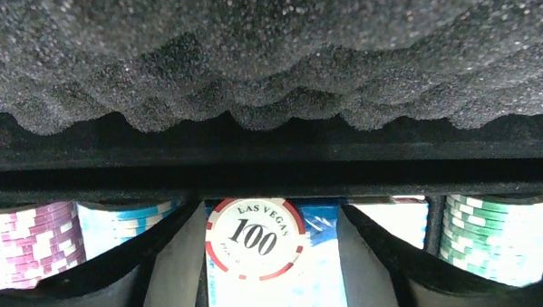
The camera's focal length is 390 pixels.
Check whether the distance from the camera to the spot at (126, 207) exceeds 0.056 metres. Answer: yes
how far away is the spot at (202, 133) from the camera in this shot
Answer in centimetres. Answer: 13.2 centimetres
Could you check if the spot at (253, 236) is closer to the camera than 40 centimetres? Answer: yes
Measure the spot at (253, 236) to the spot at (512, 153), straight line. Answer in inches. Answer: 4.0 inches
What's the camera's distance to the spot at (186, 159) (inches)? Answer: 5.3 inches
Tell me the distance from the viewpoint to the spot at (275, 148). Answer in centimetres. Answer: 13.4 centimetres
